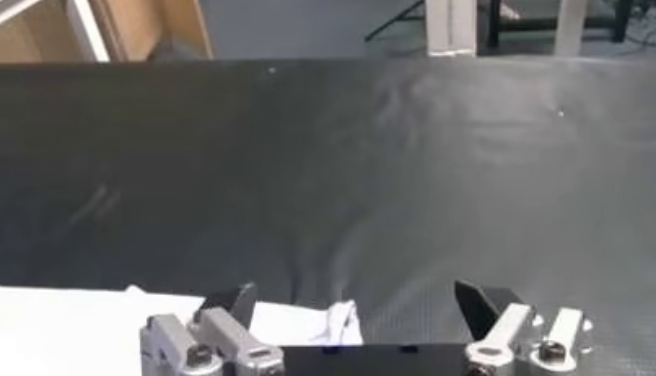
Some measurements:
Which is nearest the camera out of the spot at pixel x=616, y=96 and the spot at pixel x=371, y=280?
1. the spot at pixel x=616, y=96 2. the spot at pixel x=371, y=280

2. the spot at pixel x=371, y=280

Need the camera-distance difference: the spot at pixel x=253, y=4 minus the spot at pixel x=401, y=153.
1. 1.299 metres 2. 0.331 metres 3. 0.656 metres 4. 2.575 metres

4. 2.575 metres

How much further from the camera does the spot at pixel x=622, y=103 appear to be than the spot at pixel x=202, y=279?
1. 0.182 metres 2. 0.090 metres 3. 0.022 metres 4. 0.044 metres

2. 0.090 metres

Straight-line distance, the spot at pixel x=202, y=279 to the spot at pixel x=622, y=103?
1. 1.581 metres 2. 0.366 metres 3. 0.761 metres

2. 0.366 metres

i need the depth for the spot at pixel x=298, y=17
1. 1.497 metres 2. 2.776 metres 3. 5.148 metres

2. 2.776 metres

